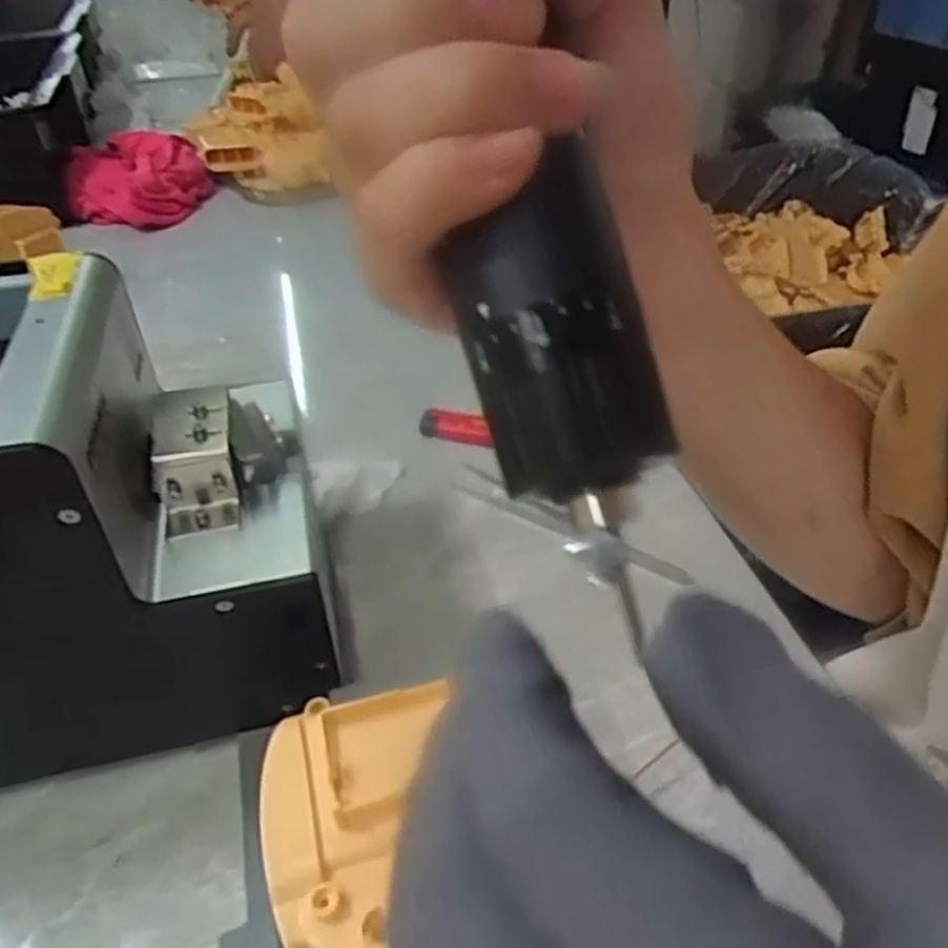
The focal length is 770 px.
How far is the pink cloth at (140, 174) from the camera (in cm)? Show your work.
Opposite edges: (65, 183), (215, 184)
Physical span: about 14.2 cm
Span in pixels = sqrt((215 - 65)^2 + (184 - 183)^2) = 150 px
Distance = focal length * physical span / span in pixels = 770 * 14.2 / 150 = 72.9 cm
